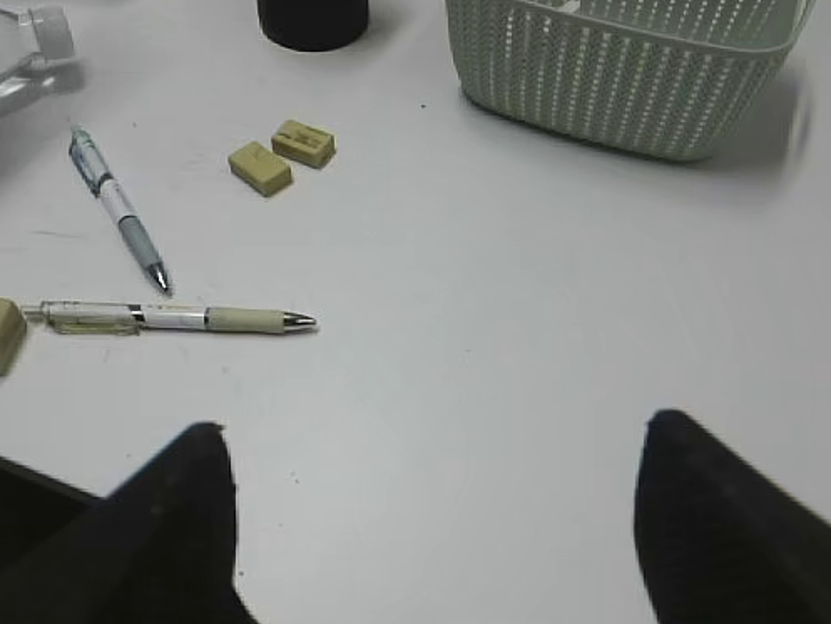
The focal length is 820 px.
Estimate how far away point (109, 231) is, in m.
0.458
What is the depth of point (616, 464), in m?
0.380
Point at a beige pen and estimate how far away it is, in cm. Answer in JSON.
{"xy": [71, 318], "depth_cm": 41.2}
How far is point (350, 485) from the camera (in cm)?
37.0
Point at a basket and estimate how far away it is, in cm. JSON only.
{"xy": [624, 42], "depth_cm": 44.8}
